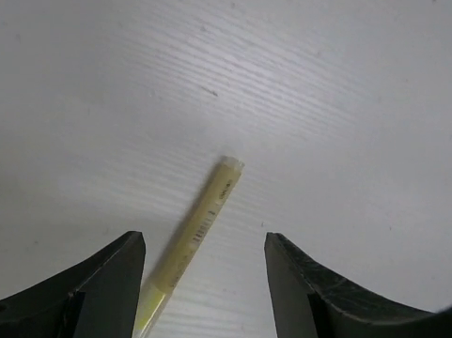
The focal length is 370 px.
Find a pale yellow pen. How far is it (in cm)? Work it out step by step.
Location: (155, 293)
Edge pixels: (170, 246), (191, 258)
Span in the image = √((191 - 170)² + (258 - 246)²) = 24 px
Actual span ≈ 1.3 cm
Depth = focal length · actual span / span in the image = 370 · 1.3 / 24 = 20.0 cm
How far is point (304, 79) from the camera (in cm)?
20.5
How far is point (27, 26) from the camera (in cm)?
15.8
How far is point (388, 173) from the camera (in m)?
0.239
